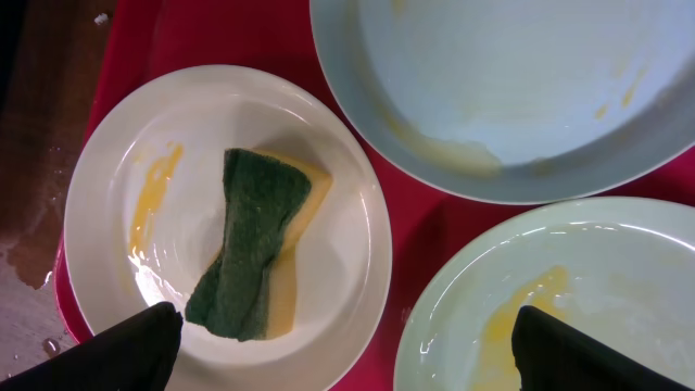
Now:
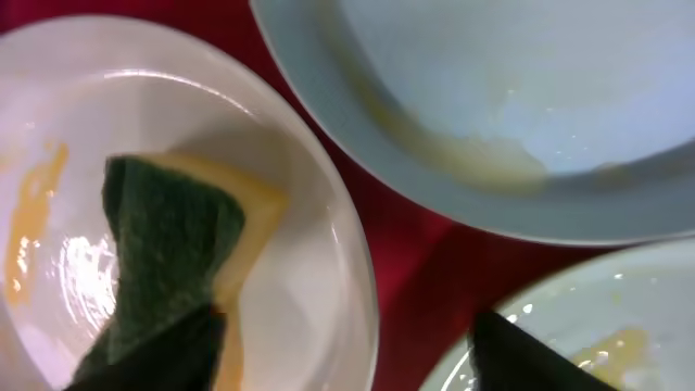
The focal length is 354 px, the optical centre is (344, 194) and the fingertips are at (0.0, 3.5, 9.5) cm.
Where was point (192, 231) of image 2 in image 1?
[278, 194]
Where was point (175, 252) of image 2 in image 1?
[266, 207]
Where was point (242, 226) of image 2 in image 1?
[309, 191]
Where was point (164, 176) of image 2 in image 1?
[264, 160]
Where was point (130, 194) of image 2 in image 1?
[242, 171]
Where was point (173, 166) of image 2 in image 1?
[268, 154]
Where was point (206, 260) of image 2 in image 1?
[284, 213]
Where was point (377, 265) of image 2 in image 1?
[392, 225]
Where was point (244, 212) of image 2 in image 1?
[311, 182]
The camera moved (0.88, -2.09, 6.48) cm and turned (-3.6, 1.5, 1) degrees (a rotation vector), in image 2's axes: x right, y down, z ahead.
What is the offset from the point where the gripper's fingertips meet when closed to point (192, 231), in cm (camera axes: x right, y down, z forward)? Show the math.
Match in image 1: (278, 194)
Lens distortion: small
With the camera's turn undone = (278, 194) rotated by (3.6, -1.5, -1) degrees = (268, 173)
Shift in x = 268 - 192 = 76 px
Pixels from centre = 268 - 344 = -76 px
Depth = (focal length * move right - pixels from centre * move ahead) / shift = (354 * 0.88 - (-76) * 6.48) / 76 = (311.52 - (-492.48)) / 76 = 804 / 76 = 10.6 cm
Right of the camera = (x - centre x) * depth / focal length = (192 - 344) * 10.6 / 354 = -4.6 cm
Down from the camera = (y - centre y) * depth / focal length = (231 - 194) * 10.6 / 354 = 1.1 cm
From the fingertips = (right, down, depth) - fingertips = (-4.6, 1.1, 10.6) - (0.0, 3.5, 9.5) = (-4.6, -2.4, 1.1) cm
If I closed now, would that point be between the fingertips? no
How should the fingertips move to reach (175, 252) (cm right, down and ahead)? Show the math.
Match in image 1: (266, 207)
Lens distortion: small
With the camera's turn undone = (266, 207) rotated by (3.6, -1.5, -1) degrees = (256, 186)
Shift in x = 256 - 175 = 81 px
Pixels from centre = 256 - 344 = -88 px
Depth = (focal length * move right - pixels from centre * move ahead) / shift = (354 * 0.88 - (-88) * 6.48) / 81 = (311.52 - (-570.24)) / 81 = 881.76 / 81 = 10.9 cm
Right of the camera = (x - centre x) * depth / focal length = (175 - 344) * 10.9 / 354 = -5.2 cm
Down from the camera = (y - centre y) * depth / focal length = (252 - 194) * 10.9 / 354 = 1.8 cm
From the fingertips = (right, down, depth) - fingertips = (-5.2, 1.8, 10.9) - (0.0, 3.5, 9.5) = (-5.2, -1.7, 1.4) cm
If I closed now, would that point be between the fingertips? no
